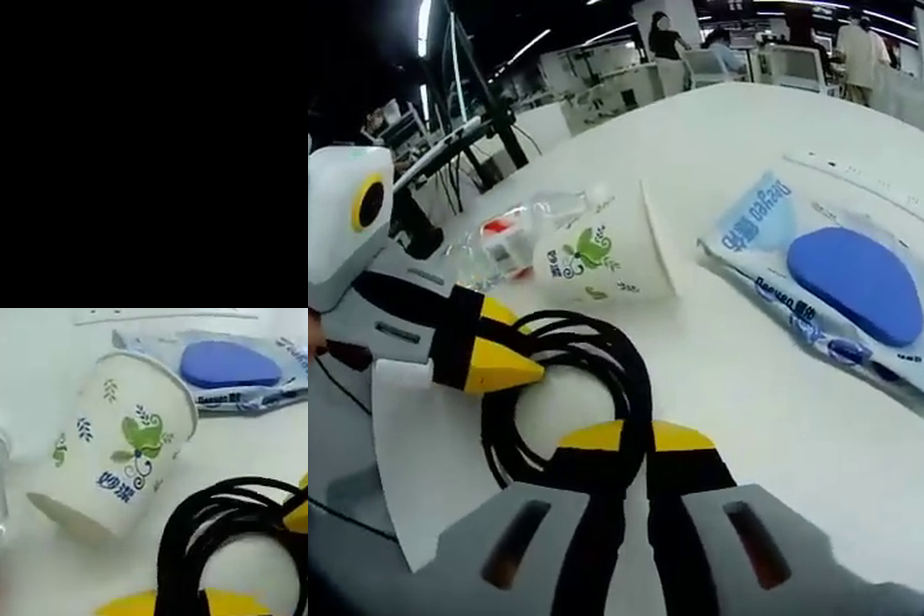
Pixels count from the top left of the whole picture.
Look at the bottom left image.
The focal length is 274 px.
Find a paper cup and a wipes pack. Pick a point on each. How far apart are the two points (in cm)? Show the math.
Paper cup: at (122, 439), depth ≈ 11.2 cm
Wipes pack: at (227, 368), depth ≈ 24.0 cm
Gap in the image plane ≈ 10.5 cm
Depth gap = 24.0 − 11.2 = 12.8 cm
Straight-line distance = √(gap in the image plane² + depth gap²) = √(10.5² + 12.8²) = 16.6 cm
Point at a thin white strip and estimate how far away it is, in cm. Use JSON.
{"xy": [161, 315], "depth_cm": 33.8}
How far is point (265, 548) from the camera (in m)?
0.152
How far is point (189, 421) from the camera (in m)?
0.146
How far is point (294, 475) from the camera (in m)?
0.190
